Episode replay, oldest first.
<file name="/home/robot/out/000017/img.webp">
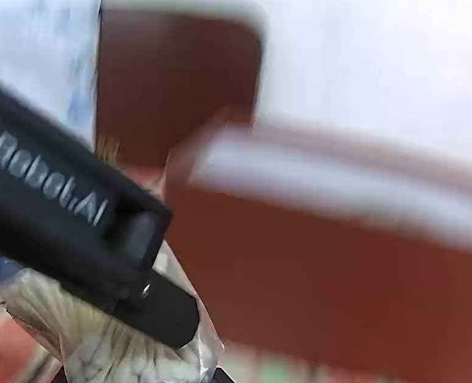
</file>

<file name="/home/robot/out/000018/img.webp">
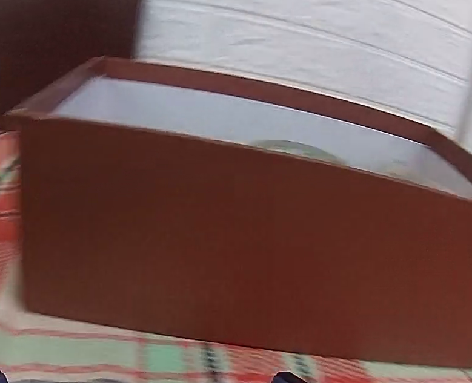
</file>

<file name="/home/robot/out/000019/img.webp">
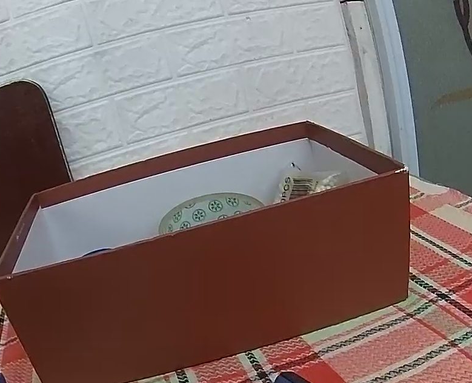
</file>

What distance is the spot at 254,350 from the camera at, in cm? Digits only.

30.9

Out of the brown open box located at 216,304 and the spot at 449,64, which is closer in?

brown open box located at 216,304

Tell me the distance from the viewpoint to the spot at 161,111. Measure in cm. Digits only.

64.3

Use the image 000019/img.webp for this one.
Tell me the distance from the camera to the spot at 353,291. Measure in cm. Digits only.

31.0

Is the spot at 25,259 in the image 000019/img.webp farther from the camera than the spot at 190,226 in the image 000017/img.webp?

yes

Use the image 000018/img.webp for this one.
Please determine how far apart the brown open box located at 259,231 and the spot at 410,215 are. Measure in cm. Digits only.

7.0

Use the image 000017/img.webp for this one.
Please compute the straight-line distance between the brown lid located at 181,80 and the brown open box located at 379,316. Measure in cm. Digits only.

42.0

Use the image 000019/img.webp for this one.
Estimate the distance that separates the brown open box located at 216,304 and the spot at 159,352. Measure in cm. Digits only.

5.2

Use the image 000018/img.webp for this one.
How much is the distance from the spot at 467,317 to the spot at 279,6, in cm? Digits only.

44.4

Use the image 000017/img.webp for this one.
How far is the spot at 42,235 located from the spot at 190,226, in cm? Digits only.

17.2

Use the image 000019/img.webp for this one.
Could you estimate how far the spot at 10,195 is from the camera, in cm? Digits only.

56.5

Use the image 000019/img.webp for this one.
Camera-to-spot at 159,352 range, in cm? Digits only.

28.9

